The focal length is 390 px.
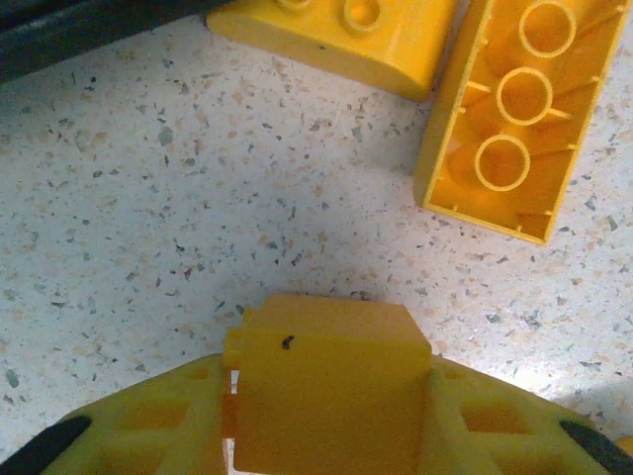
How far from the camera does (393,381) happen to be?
77 millimetres

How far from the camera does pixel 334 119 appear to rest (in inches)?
4.32

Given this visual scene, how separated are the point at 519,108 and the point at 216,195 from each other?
0.272 feet

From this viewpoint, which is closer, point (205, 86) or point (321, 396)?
point (321, 396)

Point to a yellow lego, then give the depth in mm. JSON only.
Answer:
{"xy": [326, 341], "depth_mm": 78}

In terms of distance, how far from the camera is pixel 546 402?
0.068m

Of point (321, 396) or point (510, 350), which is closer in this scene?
point (321, 396)

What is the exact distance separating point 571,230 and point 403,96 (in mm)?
64

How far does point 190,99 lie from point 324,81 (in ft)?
0.126

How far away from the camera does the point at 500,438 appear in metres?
0.056

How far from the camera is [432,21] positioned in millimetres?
92

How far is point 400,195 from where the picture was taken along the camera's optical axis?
0.367ft

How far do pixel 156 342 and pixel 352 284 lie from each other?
0.061 m

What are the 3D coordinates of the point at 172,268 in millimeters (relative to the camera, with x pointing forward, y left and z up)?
(112, 42, -9)

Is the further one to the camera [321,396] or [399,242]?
[399,242]

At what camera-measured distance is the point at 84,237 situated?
111 millimetres

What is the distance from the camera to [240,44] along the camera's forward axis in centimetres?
10.7

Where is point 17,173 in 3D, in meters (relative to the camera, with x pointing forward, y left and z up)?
(0.109, 0.086, 0.018)
